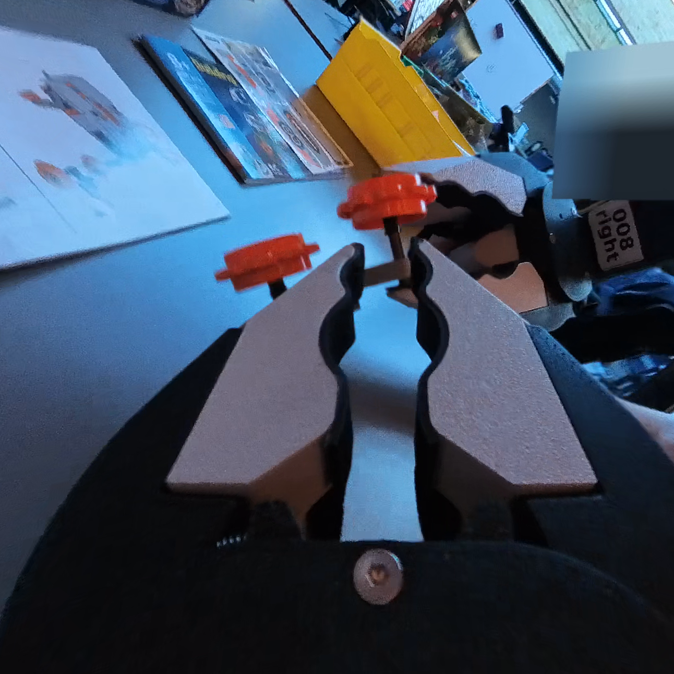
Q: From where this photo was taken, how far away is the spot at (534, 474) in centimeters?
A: 6.5
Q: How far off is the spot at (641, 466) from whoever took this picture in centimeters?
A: 6.3
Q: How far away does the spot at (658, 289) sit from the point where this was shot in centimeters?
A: 103.4
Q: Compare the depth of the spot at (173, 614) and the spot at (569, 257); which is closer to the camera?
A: spot at (173, 614)
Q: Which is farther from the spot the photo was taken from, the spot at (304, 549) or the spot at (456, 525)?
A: spot at (456, 525)
